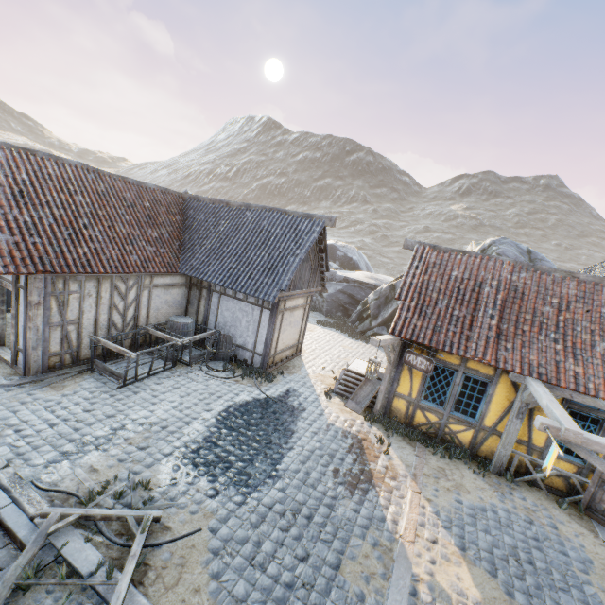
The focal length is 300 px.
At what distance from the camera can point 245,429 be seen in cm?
796

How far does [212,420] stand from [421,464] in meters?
5.68

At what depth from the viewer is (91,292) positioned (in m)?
8.97

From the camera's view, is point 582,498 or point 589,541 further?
point 582,498

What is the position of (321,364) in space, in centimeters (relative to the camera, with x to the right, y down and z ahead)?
(85, 273, 1334)

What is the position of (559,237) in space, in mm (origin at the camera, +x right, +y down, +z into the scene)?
(66814, -16857, 78750)

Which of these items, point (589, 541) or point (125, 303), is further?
point (125, 303)

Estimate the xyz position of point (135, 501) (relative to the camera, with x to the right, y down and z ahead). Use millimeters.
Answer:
(-2960, 3531, 5367)

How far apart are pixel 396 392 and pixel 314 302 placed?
1489 centimetres

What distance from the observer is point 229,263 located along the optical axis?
1118 centimetres

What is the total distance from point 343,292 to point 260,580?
19222 mm

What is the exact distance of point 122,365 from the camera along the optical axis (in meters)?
9.59

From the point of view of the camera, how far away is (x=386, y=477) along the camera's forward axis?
7.30 metres

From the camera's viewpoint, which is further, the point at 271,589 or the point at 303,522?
the point at 303,522

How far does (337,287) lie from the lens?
22875 millimetres

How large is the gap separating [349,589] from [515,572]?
132 inches

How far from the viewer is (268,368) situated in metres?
11.5

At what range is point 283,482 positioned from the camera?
6512mm

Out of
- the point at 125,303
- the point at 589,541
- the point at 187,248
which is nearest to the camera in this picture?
the point at 589,541

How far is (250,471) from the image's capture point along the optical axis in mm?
6637

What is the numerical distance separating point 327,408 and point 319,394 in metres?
0.86

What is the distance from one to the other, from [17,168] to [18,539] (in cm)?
916

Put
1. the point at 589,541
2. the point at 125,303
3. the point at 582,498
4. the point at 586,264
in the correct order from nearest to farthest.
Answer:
the point at 589,541
the point at 582,498
the point at 125,303
the point at 586,264
